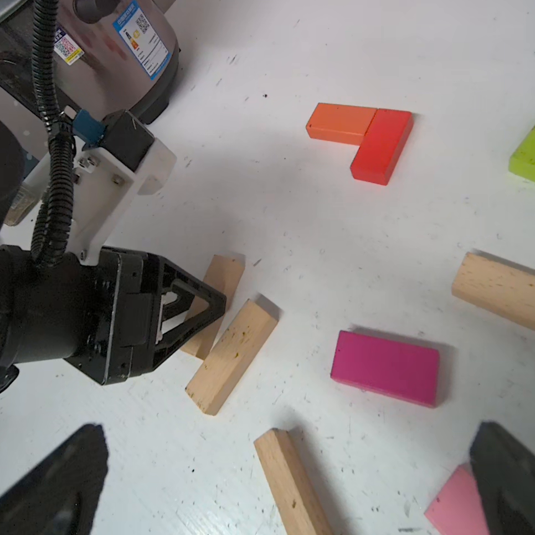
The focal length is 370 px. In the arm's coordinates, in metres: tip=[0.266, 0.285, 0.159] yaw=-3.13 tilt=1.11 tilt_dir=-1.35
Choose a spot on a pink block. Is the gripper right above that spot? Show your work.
Pink block: at (457, 512)
Going straight down, the gripper lands at: (394, 477)
Gap right in the picture ≈ 0.030 m
Gap up in the picture ≈ -0.014 m
Picture right, in the arm's axes = (cos(yaw), sin(yaw)) = (cos(-3.13), sin(-3.13)) = (-1.000, -0.012)
Picture up, in the arm's axes = (-sin(yaw), cos(yaw)) = (0.012, -1.000)
Move = gap right × picture right + gap up × picture up = 0.030 × (-1.000, -0.012) + (-0.014) × (0.012, -1.000) = (-0.030, 0.014) m
Goal = tip + move = (0.266, 0.285) + (-0.030, 0.014) = (0.236, 0.299) m
Length of the move = √((-0.030)² + 0.014²) = 0.033 m
Lined up (within 0.02 m)? 0.033 ≥ 0.02, so no
